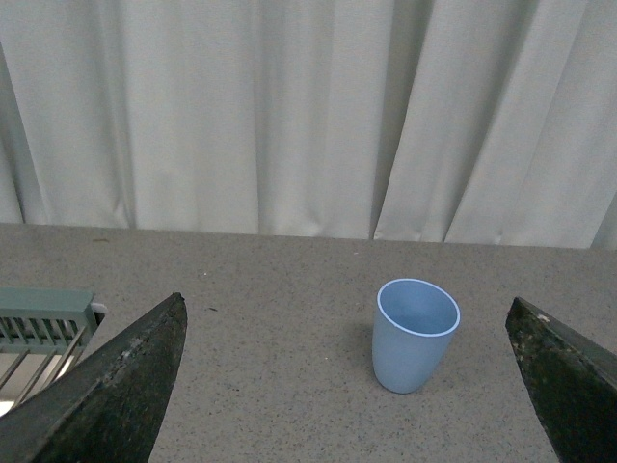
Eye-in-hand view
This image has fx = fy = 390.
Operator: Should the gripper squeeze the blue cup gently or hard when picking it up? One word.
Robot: Gently
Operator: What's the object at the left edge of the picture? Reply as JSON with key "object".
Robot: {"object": "grey-green slatted rack"}
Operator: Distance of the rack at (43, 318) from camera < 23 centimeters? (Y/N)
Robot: N
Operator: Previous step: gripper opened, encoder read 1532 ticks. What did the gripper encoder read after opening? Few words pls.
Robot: 1532 ticks
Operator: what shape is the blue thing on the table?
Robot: Tapered round cup, open top
